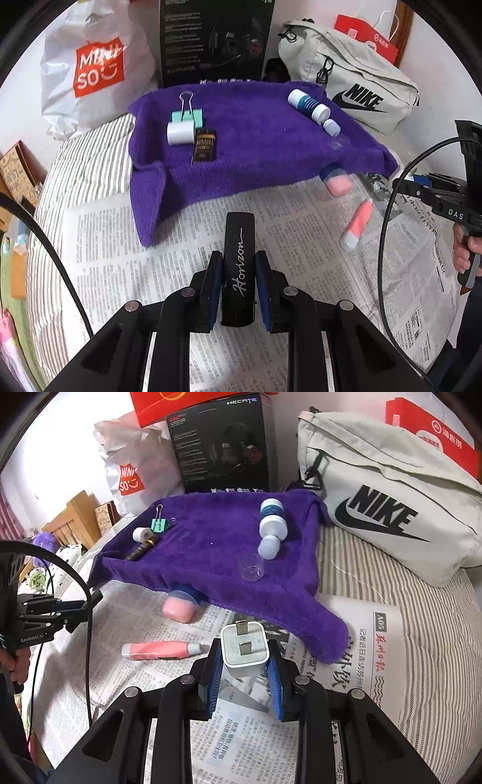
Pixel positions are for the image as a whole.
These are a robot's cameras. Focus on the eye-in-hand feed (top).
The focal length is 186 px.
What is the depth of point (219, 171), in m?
0.15
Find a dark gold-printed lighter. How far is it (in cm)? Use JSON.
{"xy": [206, 145], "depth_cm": 19.6}
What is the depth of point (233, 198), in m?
0.18
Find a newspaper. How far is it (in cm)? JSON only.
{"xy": [151, 271], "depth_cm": 13.2}
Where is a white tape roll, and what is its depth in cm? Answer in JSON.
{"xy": [180, 133], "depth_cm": 19.0}
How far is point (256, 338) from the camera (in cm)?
11.2
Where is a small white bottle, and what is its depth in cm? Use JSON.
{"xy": [331, 127], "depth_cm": 24.5}
